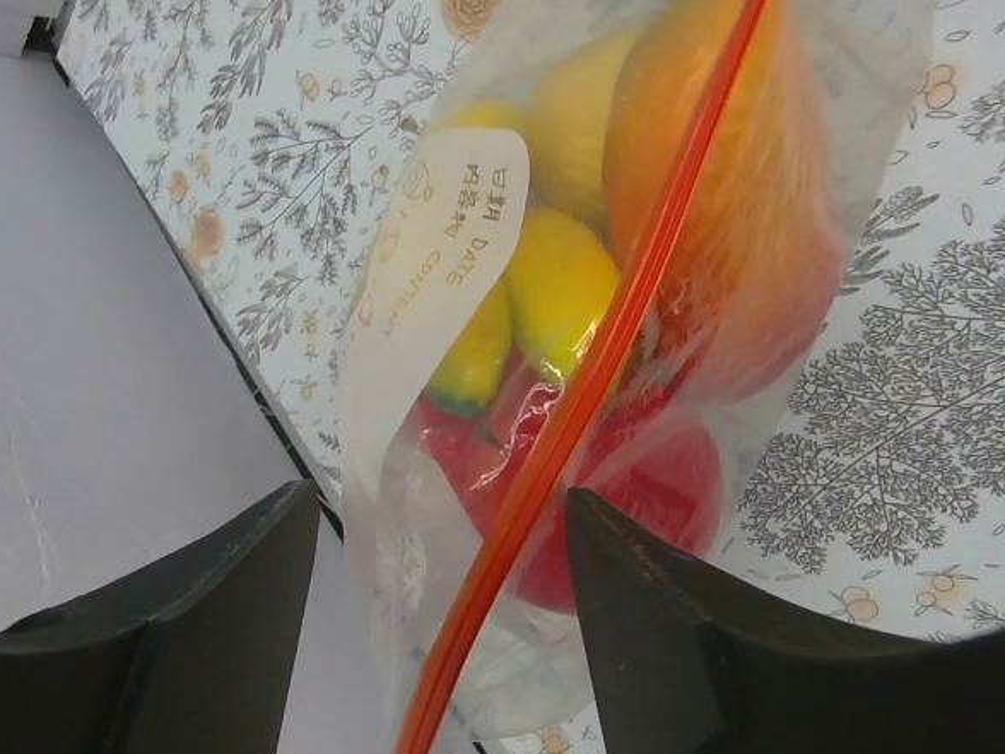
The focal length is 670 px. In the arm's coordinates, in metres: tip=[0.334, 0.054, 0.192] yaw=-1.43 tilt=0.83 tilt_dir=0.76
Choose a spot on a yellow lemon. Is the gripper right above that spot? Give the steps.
Yellow lemon: at (464, 383)
Where the gripper would land: (656, 379)
Error right in the picture ~ -0.006 m
Error up in the picture ~ 0.021 m
Picture right, in the arm's axes = (cos(yaw), sin(yaw)) = (cos(-1.43), sin(-1.43)) = (0.140, -0.990)
Picture up, in the arm's axes = (-sin(yaw), cos(yaw)) = (0.990, 0.140)
Move = error right * picture right + error up * picture up = -0.006 * (0.140, -0.990) + 0.021 * (0.990, 0.140) = (0.020, 0.009) m
New position = tip + move = (0.334, 0.054) + (0.020, 0.009) = (0.354, 0.063) m
Distance to move = sqrt(0.020**2 + 0.009**2) = 0.022 m
Lined up (within 0.02 m)? 0.022 >= 0.02, so no
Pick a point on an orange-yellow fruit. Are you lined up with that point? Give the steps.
Orange-yellow fruit: at (737, 226)
Where the gripper would land: (656, 379)
Error right in the picture ~ 0.046 m
Error up in the picture ~ 0.060 m
Picture right, in the arm's axes = (cos(yaw), sin(yaw)) = (cos(-1.43), sin(-1.43)) = (0.140, -0.990)
Picture up, in the arm's axes = (-sin(yaw), cos(yaw)) = (0.990, 0.140)
Move = error right * picture right + error up * picture up = 0.046 * (0.140, -0.990) + 0.060 * (0.990, 0.140) = (0.066, -0.037) m
New position = tip + move = (0.334, 0.054) + (0.066, -0.037) = (0.400, 0.017) m
Distance to move = sqrt(0.066**2 + (-0.037)**2) = 0.076 m
Lined up (within 0.02 m)? 0.076 >= 0.02, so no
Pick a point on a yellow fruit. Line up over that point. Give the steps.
Yellow fruit: at (578, 175)
Where the gripper would land: (656, 379)
Error right in the picture ~ 0.006 m, ignoring height (the point only appears left of the landing spot because of the viewpoint)
Error up in the picture ~ 0.073 m
Picture right, in the arm's axes = (cos(yaw), sin(yaw)) = (cos(-1.43), sin(-1.43)) = (0.140, -0.990)
Picture up, in the arm's axes = (-sin(yaw), cos(yaw)) = (0.990, 0.140)
Move = error right * picture right + error up * picture up = 0.006 * (0.140, -0.990) + 0.073 * (0.990, 0.140) = (0.073, 0.004) m
New position = tip + move = (0.334, 0.054) + (0.073, 0.004) = (0.407, 0.058) m
Distance to move = sqrt(0.073**2 + 0.004**2) = 0.073 m
Already lined up (within 0.02 m)? 0.073 >= 0.02, so no
